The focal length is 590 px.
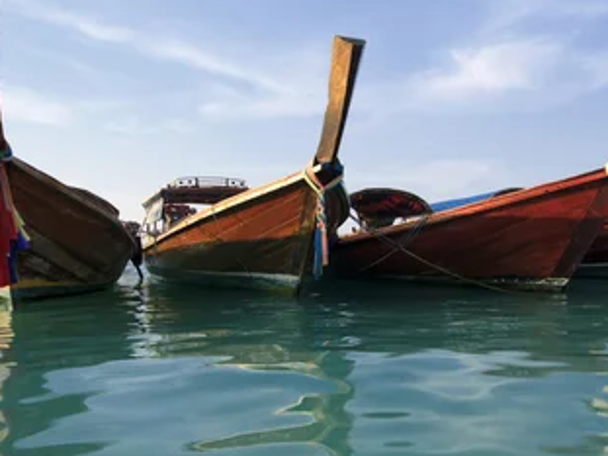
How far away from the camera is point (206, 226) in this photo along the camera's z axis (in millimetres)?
10096

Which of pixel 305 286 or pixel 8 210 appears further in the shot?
pixel 305 286

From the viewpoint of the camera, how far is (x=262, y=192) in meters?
8.43

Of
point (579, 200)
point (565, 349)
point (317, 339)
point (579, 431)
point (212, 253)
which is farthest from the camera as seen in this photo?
point (212, 253)

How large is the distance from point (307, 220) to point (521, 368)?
15.8 ft

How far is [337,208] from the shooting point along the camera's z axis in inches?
335

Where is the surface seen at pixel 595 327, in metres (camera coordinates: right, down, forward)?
(2.87, 0.98, 5.53)

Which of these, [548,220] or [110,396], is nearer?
[110,396]

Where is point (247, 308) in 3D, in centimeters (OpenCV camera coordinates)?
(-72, 106, 778)

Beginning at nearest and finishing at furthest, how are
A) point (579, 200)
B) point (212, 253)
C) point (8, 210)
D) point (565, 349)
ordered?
point (565, 349)
point (8, 210)
point (579, 200)
point (212, 253)

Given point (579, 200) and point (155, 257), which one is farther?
point (155, 257)

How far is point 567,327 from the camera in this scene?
18.2 ft

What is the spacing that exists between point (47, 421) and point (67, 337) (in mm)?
2891

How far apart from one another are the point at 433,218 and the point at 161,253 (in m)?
6.11

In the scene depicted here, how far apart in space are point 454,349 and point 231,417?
7.41 ft

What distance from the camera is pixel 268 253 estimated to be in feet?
30.1

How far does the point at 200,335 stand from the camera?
5.57m

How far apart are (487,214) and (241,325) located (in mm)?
4853

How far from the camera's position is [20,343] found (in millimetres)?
5389

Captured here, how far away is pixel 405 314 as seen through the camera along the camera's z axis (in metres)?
6.86

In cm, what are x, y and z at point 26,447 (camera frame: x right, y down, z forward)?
(-113, 90, 249)

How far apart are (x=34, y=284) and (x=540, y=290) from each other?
25.6 feet

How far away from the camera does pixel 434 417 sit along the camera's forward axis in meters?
2.67
